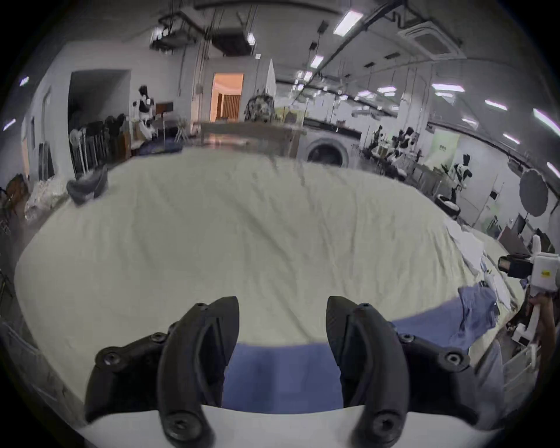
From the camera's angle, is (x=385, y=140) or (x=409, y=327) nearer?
(x=409, y=327)

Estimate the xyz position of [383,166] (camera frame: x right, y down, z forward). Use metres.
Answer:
(2.896, -1.633, 3.912)

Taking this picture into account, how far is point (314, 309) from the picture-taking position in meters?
0.24

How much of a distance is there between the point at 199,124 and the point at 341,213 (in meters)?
1.22

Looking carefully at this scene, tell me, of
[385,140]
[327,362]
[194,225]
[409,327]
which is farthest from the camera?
[385,140]

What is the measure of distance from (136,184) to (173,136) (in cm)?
528.6

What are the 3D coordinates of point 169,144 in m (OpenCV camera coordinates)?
(-0.658, -0.476, 0.778)

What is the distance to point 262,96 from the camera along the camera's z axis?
1.14 meters

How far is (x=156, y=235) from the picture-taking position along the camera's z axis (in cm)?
28.2

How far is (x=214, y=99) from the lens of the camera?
15.870 ft

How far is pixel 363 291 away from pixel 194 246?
32.8 centimetres

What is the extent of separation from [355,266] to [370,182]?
0.69 m

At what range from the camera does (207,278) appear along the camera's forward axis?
0.797ft

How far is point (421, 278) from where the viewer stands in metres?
0.31

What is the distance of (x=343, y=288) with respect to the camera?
273 mm

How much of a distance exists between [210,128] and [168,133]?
439.2cm

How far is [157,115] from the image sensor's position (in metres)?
3.36

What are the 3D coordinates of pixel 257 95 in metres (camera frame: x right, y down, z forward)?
(-0.190, -1.110, 1.144)

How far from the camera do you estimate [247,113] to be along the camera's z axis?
4.070 ft

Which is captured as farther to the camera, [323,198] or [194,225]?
[323,198]

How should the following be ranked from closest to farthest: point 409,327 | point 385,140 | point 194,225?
point 409,327
point 194,225
point 385,140

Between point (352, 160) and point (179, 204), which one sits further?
point (352, 160)

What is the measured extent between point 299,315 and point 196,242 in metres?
0.23
